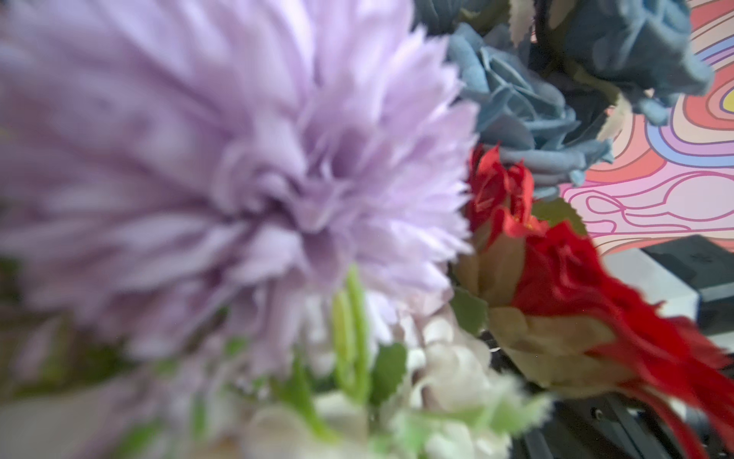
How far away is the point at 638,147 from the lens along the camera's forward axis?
1.728ft

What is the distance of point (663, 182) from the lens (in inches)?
19.95

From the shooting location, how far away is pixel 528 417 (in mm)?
79

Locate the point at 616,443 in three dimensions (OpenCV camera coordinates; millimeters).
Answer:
(113, 93, 117)

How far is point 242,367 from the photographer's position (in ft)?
0.188

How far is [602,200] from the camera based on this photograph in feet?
1.848

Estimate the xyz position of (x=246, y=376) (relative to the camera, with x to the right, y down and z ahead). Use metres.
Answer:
(-0.027, 0.032, 0.058)

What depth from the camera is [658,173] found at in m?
0.510

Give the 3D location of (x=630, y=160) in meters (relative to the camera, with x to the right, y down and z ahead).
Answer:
(0.547, -0.127, 0.534)

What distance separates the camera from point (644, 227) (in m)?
0.525

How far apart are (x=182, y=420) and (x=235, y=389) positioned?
1.2 centimetres

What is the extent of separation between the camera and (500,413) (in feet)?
0.242

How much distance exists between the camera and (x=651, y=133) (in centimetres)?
51.5
